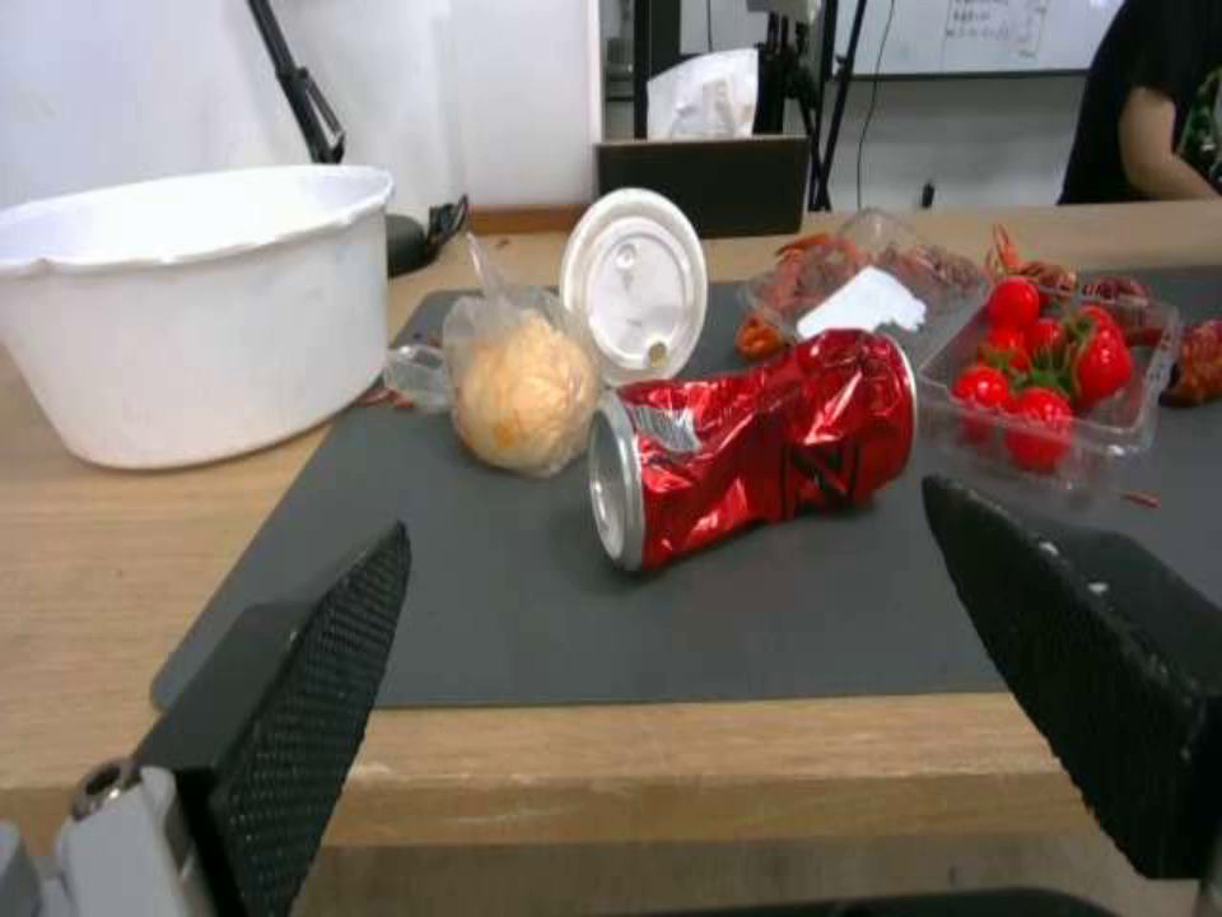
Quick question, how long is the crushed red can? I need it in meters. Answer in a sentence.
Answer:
I'd put the crushed red can at 0.140 m.
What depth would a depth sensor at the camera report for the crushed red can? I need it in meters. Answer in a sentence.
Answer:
I'd estimate 0.242 m.
